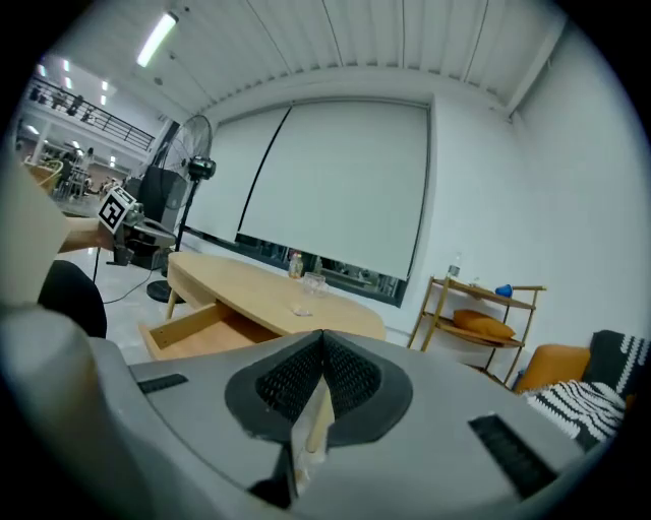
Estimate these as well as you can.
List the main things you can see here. Table, fan, shelf cart, window blinds, orange cushion, patterned blanket, ceiling light
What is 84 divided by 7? 84 divided by 7 is 12.
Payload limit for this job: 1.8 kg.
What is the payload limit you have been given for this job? The payload limit for this job is 1.8 kg.
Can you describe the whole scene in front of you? I see a bright, white-walled room with a light wood table whose drawer is pulled out, in front of a large window with its blinds mostly down. A standing fan is on the left, and a shelf cart and an orange seat with black and white fabric are on the right. My gripper is in the foreground, and a railed upper level shows in the far background.
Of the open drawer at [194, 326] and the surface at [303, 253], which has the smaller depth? I'd say the open drawer at [194, 326].
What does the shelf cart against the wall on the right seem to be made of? It seems to be made of wood or bamboo.
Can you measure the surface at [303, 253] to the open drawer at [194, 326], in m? 1.11 m or so.
